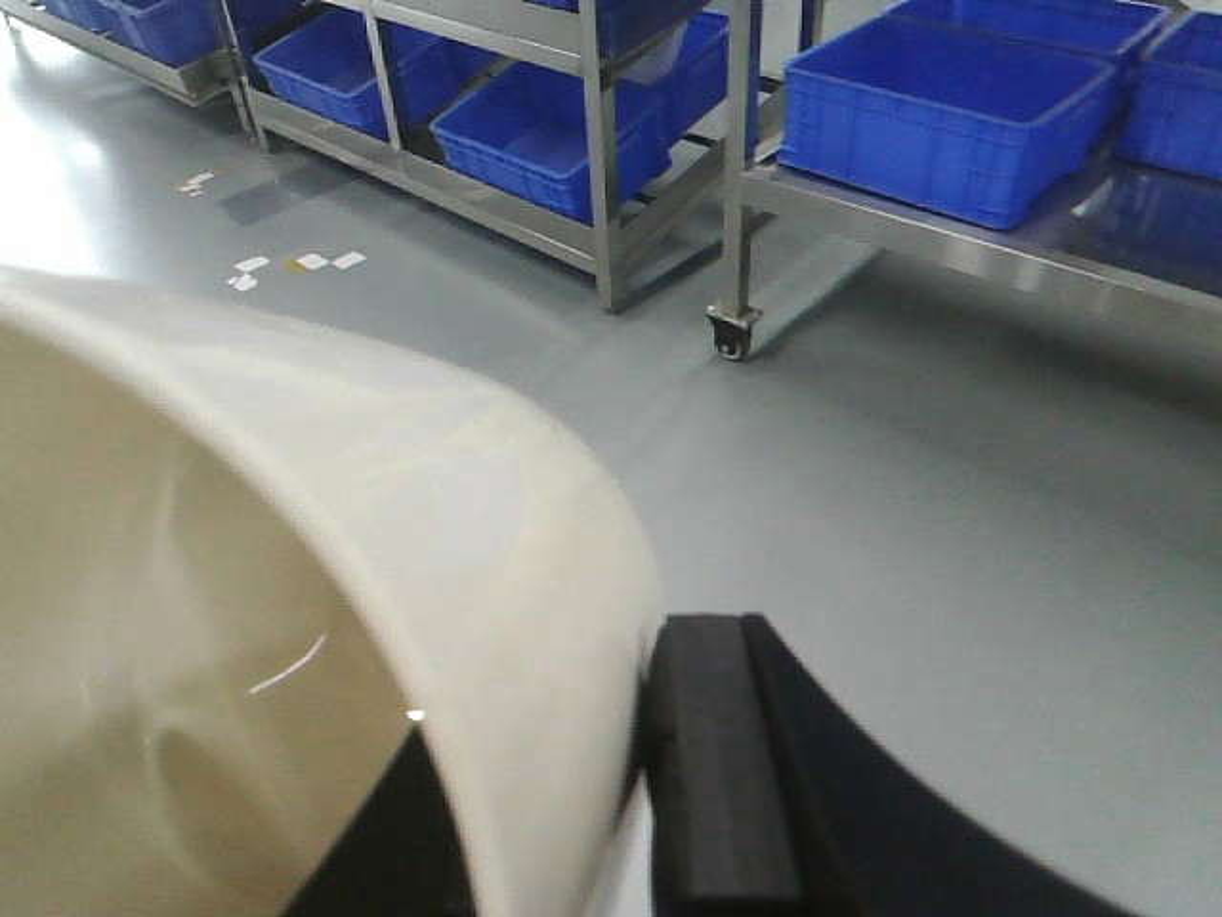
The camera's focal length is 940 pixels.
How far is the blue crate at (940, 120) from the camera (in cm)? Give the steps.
Real span ≈ 46.5 cm
Edges: (789, 88), (1087, 153)
Span in the image = √((1087 - 789)² + (153 - 88)²) = 305 px
Distance from the camera = focal length · real span / span in the image = 940 · 46.5 / 305 = 143.3 cm
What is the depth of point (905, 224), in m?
1.392
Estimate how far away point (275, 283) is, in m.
2.056
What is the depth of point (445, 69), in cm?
226.4
